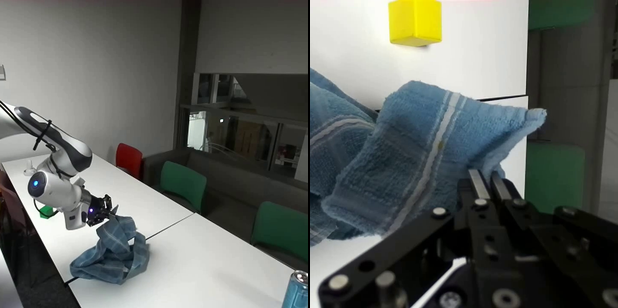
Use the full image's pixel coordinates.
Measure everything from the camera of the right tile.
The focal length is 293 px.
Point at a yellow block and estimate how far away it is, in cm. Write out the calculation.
Pixel: (414, 24)
Opposite edges: (389, 23), (441, 23)
Span in pixels = 441 - 389 = 52 px
True span ~ 6.6 cm
Depth = focal length * true span / span in pixels = 293 * 6.6 / 52 = 37.2 cm
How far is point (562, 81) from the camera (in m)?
1.508
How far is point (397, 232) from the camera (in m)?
0.107
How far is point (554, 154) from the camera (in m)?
1.024
